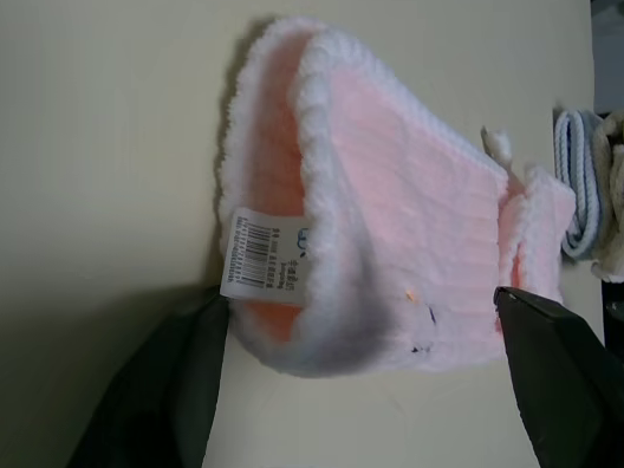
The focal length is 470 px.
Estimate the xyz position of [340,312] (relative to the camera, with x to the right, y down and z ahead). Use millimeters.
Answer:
(7, 20, 116)

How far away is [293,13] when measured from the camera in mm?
160

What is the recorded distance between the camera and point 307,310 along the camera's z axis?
0.363ft

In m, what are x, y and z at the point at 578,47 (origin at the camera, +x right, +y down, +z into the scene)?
(0.378, -0.264, 0.662)

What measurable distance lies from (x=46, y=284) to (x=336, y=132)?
0.295 feet

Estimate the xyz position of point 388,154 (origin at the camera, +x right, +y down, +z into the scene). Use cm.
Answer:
(2.8, -2.9, 17.0)

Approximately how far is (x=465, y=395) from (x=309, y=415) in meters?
0.144

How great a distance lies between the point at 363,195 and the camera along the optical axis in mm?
156

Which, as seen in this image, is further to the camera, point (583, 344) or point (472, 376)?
point (472, 376)

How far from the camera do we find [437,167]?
205mm

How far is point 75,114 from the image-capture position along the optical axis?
101 millimetres

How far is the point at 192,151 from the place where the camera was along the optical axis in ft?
0.406

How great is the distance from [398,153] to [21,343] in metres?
0.134

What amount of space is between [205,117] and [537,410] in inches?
4.20

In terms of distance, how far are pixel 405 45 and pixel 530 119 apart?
0.785ft

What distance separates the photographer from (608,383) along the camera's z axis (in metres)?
0.075

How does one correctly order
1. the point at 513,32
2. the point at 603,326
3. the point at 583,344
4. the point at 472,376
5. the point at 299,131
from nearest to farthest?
the point at 583,344 → the point at 299,131 → the point at 472,376 → the point at 513,32 → the point at 603,326

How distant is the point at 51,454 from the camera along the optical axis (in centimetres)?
9.2

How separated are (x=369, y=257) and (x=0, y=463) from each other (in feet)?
0.319

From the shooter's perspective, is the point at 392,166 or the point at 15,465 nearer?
the point at 15,465

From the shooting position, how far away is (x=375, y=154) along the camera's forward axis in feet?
0.538

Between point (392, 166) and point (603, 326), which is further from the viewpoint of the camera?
point (603, 326)

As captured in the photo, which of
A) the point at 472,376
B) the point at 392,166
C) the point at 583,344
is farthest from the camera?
the point at 472,376
